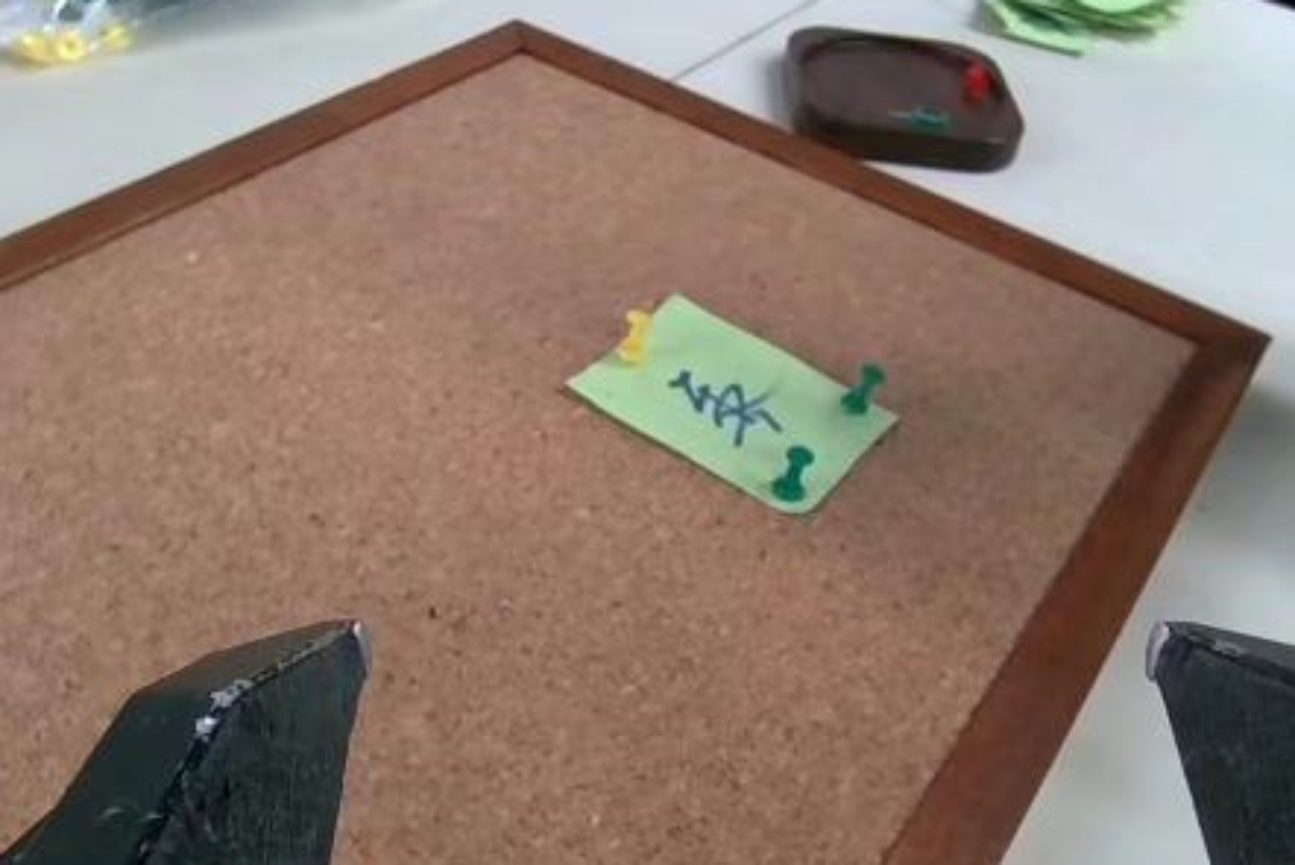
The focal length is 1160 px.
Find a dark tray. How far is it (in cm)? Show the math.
Pixel: (903, 98)
Opposite edges: (781, 83), (1025, 119)
Size in pixels = √((1025 - 781)² + (119 - 83)²) = 247 px
Real size ≈ 9.5 cm
Distance = focal length · real size / size in pixels = 1160 · 9.5 / 247 = 44.6 cm
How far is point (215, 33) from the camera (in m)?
0.436
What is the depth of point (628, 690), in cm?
23.5
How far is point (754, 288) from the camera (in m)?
0.339
